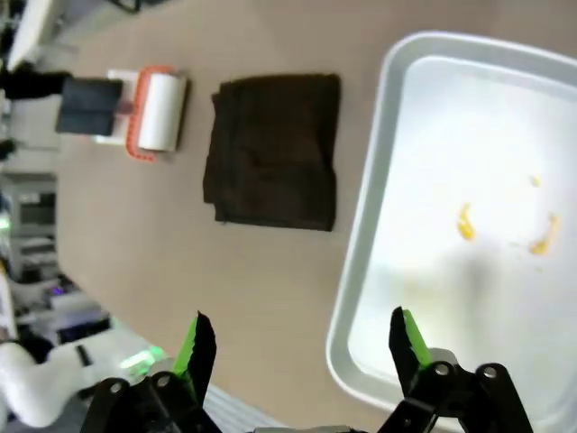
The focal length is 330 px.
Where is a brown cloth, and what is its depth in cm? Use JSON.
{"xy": [269, 175], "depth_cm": 35.2}
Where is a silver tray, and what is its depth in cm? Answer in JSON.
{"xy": [471, 157], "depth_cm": 25.8}
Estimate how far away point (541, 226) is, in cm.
22.8
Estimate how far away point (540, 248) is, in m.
0.229
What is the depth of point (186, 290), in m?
0.444
